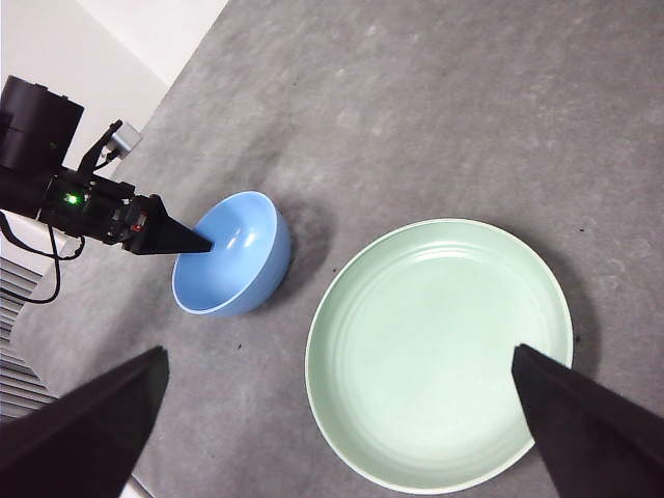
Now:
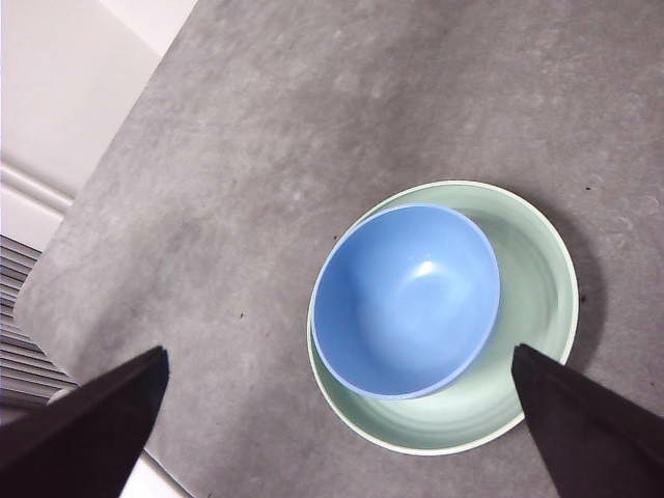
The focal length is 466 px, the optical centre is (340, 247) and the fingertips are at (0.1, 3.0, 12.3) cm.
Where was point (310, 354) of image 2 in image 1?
[308, 386]
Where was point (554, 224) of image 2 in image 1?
[549, 264]
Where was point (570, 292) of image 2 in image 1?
[565, 332]
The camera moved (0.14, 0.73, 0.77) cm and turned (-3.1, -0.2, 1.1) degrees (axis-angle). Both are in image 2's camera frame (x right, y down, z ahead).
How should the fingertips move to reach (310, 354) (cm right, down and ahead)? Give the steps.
Same point in image 1: (308, 386)
Lens distortion: small
Without the rotation = (308, 386) rotated by (3.1, 0.2, -1.1) degrees = (312, 359)
Parallax in y = 359 − 354 = 5 px, too small to triangulate
Estimated depth ≈ 36.6 cm
Right of the camera = (x − centre x) × depth / focal length = (310 − 340) × 36.6 / 466 = -2.4 cm
Down from the camera = (y − centre y) × depth / focal length = (354 − 247) × 36.6 / 466 = 8.4 cm
From the fingertips = (right, down, depth) − fingertips = (-2.4, 8.4, 36.6) − (0.1, 3.0, 12.3) = (-2.5, 5.4, 24.3) cm
Between the fingers? no
